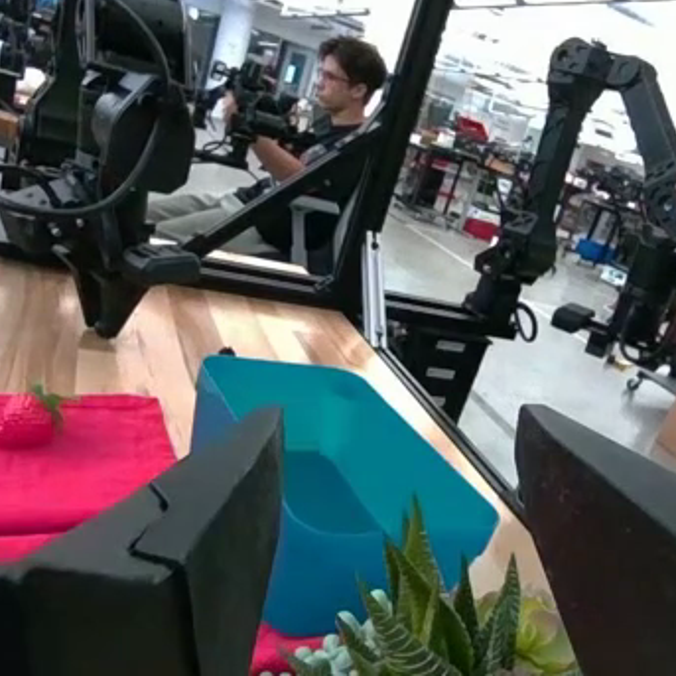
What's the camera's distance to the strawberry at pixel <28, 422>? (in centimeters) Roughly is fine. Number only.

39

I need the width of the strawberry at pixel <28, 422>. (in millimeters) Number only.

34

